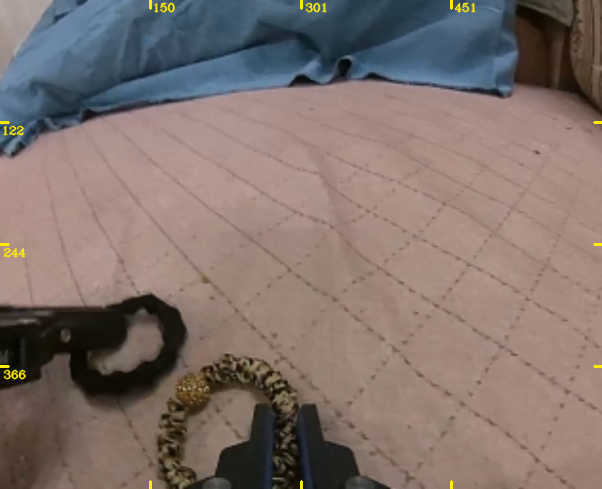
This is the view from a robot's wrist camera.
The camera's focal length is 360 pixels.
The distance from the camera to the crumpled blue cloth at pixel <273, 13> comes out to 17 inches.
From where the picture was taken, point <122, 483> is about 4 inches away.
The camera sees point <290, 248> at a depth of 8 inches.
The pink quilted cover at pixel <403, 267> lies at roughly 7 inches from the camera.
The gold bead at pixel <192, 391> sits 5 inches from the camera.
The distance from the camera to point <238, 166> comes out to 11 inches.
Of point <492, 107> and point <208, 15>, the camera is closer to point <492, 107>.
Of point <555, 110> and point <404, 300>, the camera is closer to point <404, 300>.
